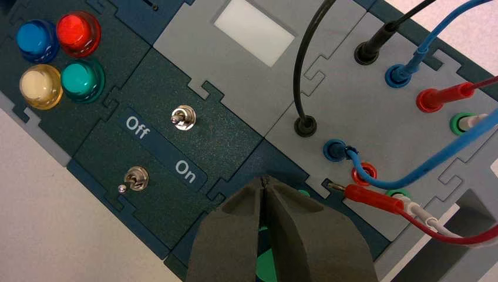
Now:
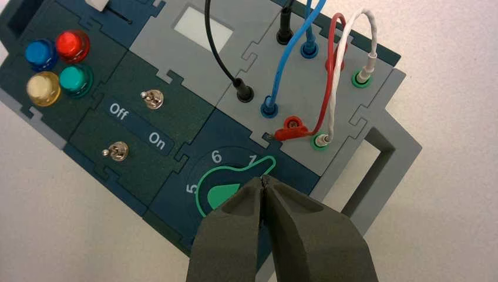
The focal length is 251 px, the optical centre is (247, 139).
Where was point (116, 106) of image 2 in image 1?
[134, 120]
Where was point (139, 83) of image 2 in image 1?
[164, 94]
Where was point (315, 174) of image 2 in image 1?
[384, 238]
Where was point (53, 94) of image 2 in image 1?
[54, 95]
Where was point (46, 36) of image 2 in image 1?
[43, 16]
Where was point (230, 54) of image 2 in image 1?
[288, 69]
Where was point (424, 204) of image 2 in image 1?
hidden
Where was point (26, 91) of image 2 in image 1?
[19, 89]
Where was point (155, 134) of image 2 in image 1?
[183, 163]
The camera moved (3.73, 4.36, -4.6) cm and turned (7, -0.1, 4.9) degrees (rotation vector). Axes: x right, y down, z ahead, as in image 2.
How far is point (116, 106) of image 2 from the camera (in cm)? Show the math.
Match in image 1: (134, 120)
Lens distortion: small
Without the rotation = (134, 120) rotated by (-7, 0.1, -4.9) degrees = (135, 160)
Disparity in y = 160 − 106 = 54 px
Pixels from centre = 160 − 139 = 21 px
Depth = (focal length × move down − pixels from centre × move ahead) / disparity = (251 × 4.36 − 21 × (-4.6)) / 54 = (1094.36 − (-96.6)) / 54 = 1190.96 / 54 = 22.1 cm
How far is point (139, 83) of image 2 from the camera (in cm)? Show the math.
Match in image 1: (164, 94)
Lens distortion: small
Without the rotation = (164, 94) rotated by (-7, 0.1, -4.9) degrees = (163, 132)
Disparity in y = 132 − 83 = 49 px
Pixels from centre = 132 − 139 = -7 px
Depth = (focal length × move down − pixels from centre × move ahead) / disparity = (251 × 4.36 − (-7) × (-4.6)) / 49 = (1094.36 − 32.2) / 49 = 1062.16 / 49 = 21.7 cm
